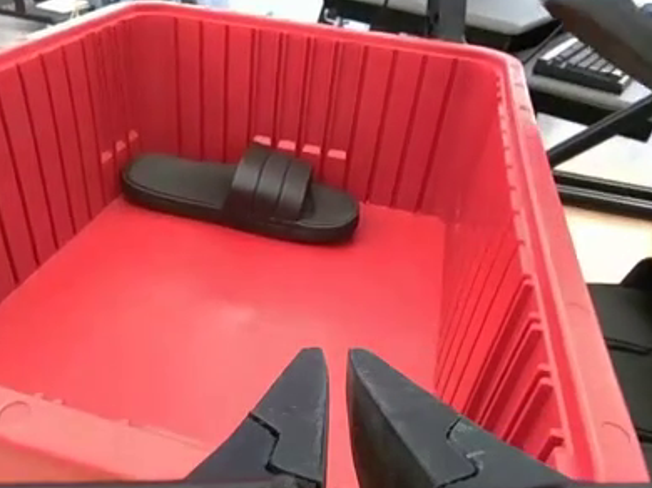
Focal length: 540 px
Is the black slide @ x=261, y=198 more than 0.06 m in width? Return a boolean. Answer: True
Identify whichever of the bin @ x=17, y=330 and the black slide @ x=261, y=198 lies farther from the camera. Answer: black slide
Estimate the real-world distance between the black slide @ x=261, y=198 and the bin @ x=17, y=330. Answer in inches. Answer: 10.8
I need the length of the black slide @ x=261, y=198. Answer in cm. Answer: 27.4
